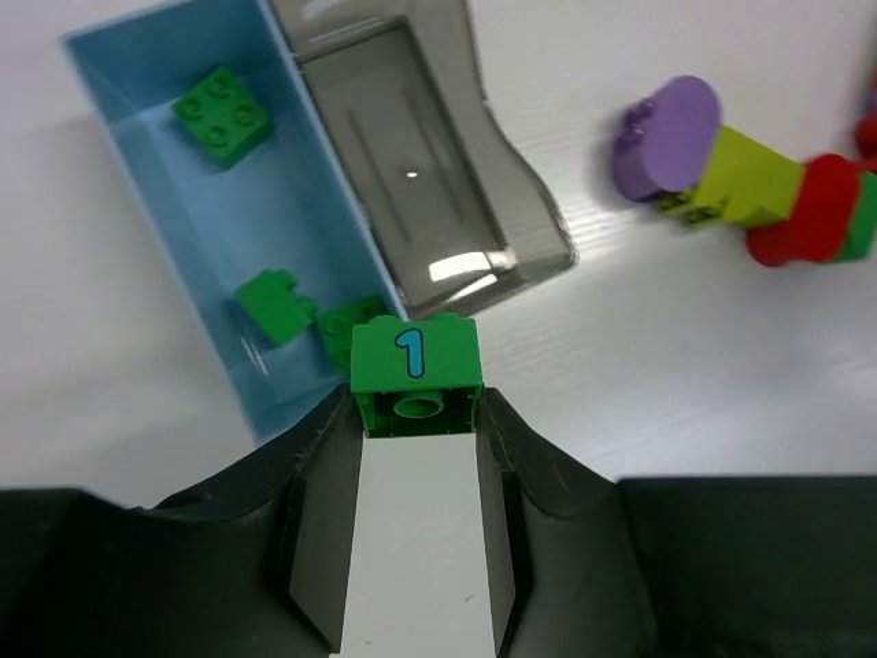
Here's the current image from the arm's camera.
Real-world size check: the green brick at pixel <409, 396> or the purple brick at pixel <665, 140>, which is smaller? the green brick
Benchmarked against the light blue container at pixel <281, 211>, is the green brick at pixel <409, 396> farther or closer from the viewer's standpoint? closer
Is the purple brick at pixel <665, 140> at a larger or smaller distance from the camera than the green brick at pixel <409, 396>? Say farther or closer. farther
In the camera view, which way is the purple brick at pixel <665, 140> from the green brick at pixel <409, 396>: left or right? right
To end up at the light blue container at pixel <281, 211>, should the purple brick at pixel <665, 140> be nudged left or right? left
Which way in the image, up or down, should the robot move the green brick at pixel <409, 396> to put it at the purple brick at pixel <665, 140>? up
